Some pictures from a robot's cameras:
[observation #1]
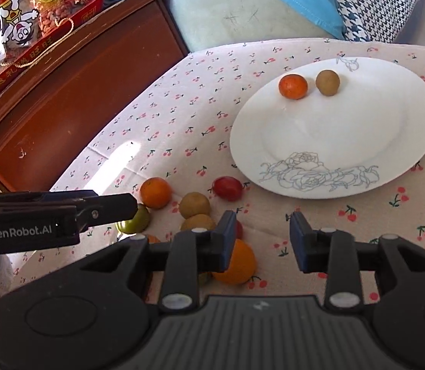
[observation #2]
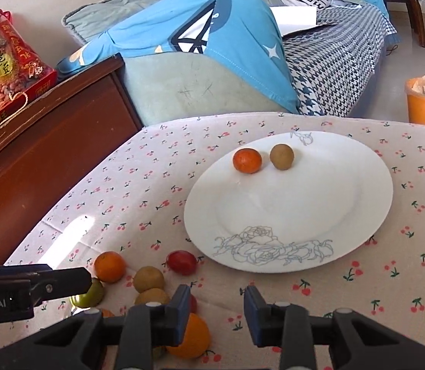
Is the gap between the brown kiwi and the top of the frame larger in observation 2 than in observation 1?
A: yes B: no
A: yes
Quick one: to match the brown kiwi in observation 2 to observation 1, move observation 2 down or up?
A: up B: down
A: up
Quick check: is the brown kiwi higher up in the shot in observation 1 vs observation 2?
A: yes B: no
A: yes
